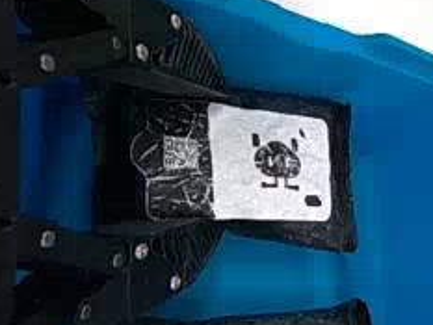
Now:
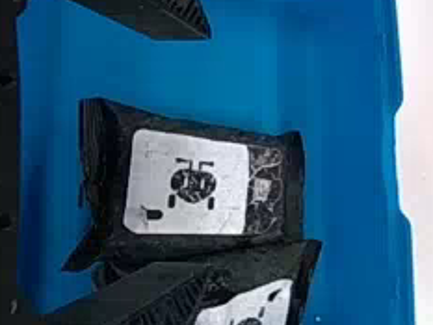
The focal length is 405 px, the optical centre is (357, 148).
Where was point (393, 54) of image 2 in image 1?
out of view
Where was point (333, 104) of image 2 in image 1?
[397, 245]
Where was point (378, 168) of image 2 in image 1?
out of view
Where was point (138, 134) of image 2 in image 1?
out of view
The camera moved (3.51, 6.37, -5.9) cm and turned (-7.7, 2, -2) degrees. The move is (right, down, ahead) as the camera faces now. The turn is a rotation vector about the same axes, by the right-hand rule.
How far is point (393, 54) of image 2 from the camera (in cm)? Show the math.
Same point in image 1: out of view, so can't triangulate
Depth by eye ≈ 30.9 cm
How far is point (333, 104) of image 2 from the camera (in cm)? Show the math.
Same point in image 1: (397, 245)
Lens distortion: small
Without the rotation = (397, 245) rotated by (7.7, -2, 2) degrees = (380, 190)
Shift in y = 190 − 104 = 86 px
Pixels from centre = 190 − 148 = 42 px
Depth = (focal length × move down − pixels from centre × move ahead) / shift = (405 × 6.37 − 42 × (-5.9)) / 86 = (2579.85 − (-247.8)) / 86 = 2827.65 / 86 = 32.9 cm
